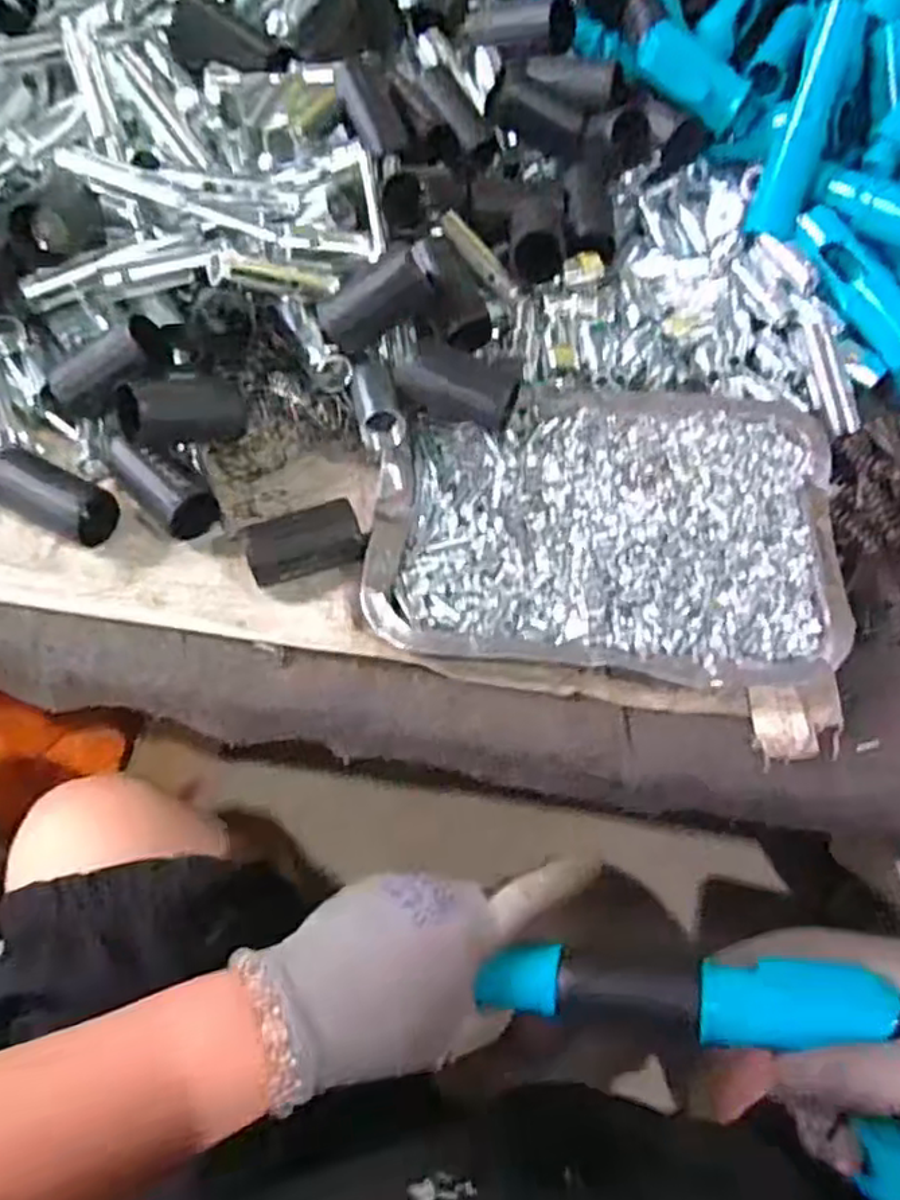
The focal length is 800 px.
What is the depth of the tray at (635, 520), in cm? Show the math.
Opposite edges: (363, 563), (852, 616)
True size ≈ 27.4 cm
Size in the image = √((852 - 363)² + (616 - 563)²) = 492 px
Depth = focal length × true size / size in the image = 800 × 27.4 / 492 = 44.6 cm
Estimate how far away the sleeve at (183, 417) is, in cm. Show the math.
Opposite edges: (118, 417), (249, 405)
True size ≈ 7.0 cm
Size in the image = √((249 - 118)² + (417 - 405)²) = 132 px
Depth = focal length × true size / size in the image = 800 × 7.0 / 132 = 42.4 cm
